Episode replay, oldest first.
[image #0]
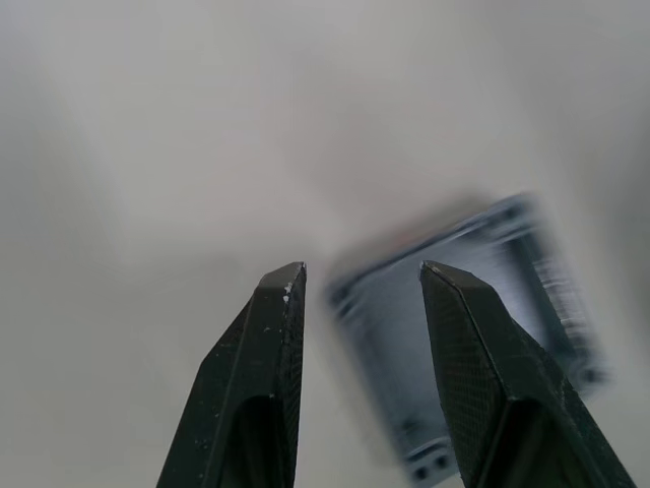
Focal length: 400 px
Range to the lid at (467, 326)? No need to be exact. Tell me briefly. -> The camera is 7 cm from the lid at (467, 326).
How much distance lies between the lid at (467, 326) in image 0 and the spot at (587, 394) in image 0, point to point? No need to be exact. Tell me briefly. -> Around 10 cm.
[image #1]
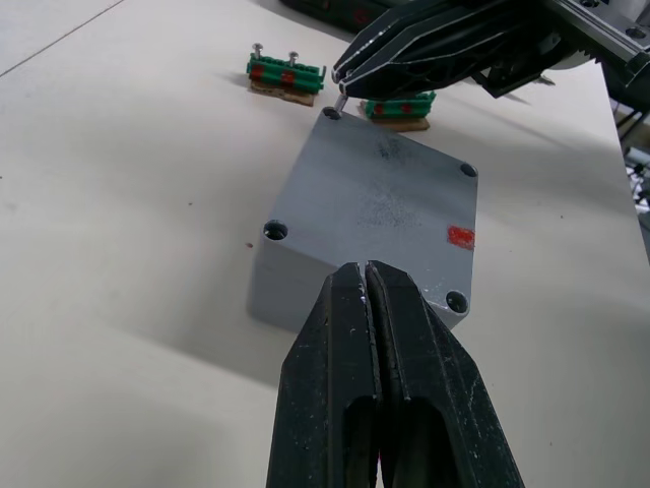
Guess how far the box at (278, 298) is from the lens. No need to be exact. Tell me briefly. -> 14 cm or so.
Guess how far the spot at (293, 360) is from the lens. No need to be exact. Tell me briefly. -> Roughly 7 cm from the viewpoint.
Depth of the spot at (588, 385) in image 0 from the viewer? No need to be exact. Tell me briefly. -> Roughly 13 cm.
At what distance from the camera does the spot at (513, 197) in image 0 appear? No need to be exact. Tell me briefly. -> Its depth is about 13 cm.
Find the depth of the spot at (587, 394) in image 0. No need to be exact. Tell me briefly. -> The spot at (587, 394) in image 0 sits about 13 cm away.
